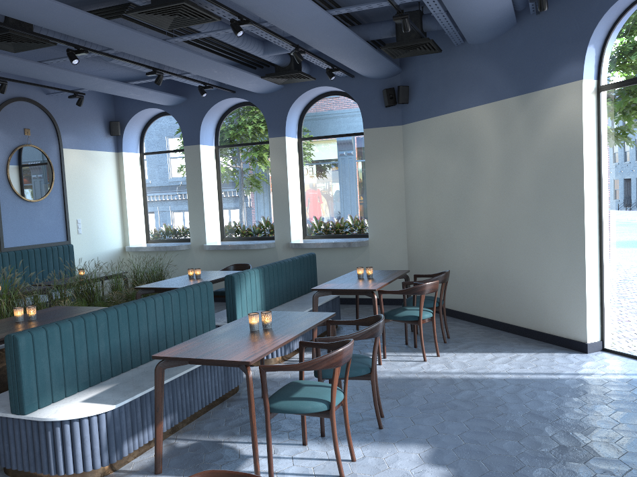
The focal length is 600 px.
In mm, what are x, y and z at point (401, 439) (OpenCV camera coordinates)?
(567, 1376, 4077)

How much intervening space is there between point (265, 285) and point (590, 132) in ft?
12.1

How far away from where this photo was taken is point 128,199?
10.8 meters

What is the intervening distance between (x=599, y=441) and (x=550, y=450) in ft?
1.23

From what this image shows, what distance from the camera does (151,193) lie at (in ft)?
36.5

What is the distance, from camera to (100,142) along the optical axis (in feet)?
33.8

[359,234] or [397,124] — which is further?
[359,234]

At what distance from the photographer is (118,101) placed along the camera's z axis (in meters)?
10.6

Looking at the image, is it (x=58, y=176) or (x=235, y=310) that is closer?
(x=235, y=310)

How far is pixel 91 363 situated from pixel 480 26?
497 centimetres

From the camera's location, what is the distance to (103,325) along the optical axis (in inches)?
168

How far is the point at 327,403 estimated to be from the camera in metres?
3.56

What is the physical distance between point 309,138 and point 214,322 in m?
4.93

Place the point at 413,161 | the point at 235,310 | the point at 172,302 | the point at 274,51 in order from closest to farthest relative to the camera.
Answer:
the point at 172,302 < the point at 235,310 < the point at 274,51 < the point at 413,161

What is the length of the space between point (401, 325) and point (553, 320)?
195 centimetres

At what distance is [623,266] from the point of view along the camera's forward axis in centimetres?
569

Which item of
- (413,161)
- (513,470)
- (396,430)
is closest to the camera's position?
(513,470)

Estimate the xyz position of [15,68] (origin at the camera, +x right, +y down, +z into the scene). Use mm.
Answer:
(-3577, -2011, 7067)

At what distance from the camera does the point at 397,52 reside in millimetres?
7238

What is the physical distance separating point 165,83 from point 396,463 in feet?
27.1

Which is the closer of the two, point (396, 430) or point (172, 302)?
point (396, 430)

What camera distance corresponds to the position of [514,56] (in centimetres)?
655

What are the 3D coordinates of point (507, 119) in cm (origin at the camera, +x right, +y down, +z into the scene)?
(213, -134, 672)
